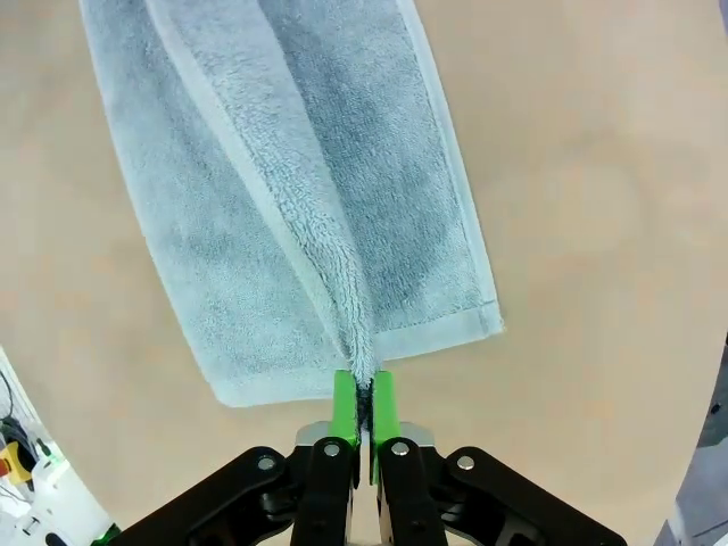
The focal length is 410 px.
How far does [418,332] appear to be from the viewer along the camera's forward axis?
21.7 centimetres

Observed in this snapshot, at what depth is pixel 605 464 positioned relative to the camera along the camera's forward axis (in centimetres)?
24.0

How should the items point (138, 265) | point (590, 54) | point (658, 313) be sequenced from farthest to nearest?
point (138, 265), point (658, 313), point (590, 54)

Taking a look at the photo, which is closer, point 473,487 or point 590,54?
point 473,487

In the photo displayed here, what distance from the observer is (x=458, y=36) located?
16.1 centimetres

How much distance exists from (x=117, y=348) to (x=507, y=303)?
0.846 feet

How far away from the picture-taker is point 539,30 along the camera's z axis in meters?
0.153

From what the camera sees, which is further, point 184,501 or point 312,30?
point 312,30

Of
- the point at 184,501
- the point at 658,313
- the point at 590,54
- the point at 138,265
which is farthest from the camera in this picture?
the point at 138,265

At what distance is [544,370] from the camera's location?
217 millimetres

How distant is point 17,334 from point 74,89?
230 millimetres

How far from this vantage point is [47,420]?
31.0cm

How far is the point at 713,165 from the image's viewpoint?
16.0 centimetres

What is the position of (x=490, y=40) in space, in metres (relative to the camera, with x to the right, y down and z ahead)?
(0.057, -0.110, 0.159)

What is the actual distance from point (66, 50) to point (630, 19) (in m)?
0.321

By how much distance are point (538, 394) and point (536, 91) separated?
0.548ft

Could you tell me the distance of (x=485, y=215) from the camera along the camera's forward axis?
19.1cm

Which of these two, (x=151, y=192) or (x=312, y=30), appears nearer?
(x=312, y=30)

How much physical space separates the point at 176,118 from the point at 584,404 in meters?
0.286

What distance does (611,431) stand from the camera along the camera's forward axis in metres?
0.229

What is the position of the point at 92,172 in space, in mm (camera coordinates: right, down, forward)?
(-167, -67, 207)

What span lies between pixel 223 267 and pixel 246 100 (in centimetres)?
9.1

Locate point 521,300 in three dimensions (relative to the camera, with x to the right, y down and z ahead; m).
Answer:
(0.081, 0.010, 0.204)
